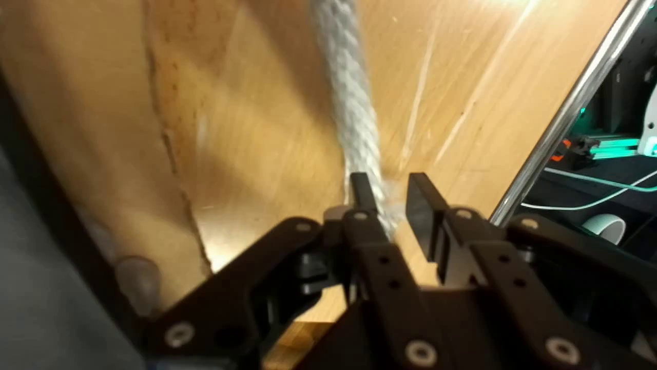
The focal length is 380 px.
I need the depth offset of the surface at (580, 17) relative to the surface at (292, 41), please.
=> Around 2.2 inches.
Give the depth of the surface at (523, 102) relative to the camera.
=> Around 8.9 inches.
Estimate the camera's range to the surface at (303, 43).
=> Around 6.2 inches.
Please tell me whether the surface at (182, 147) or the surface at (386, 186) is farther from the camera.
=> The surface at (386, 186).
Report the depth value at the surface at (321, 155).
=> Around 7.4 inches.
Could you tell me how far apart the surface at (321, 155) and the surface at (386, 186) really are?
=> Around 1.9 inches.
Tell me how far it is between the surface at (523, 102) and the surface at (303, 43).
=> Around 5.7 inches.
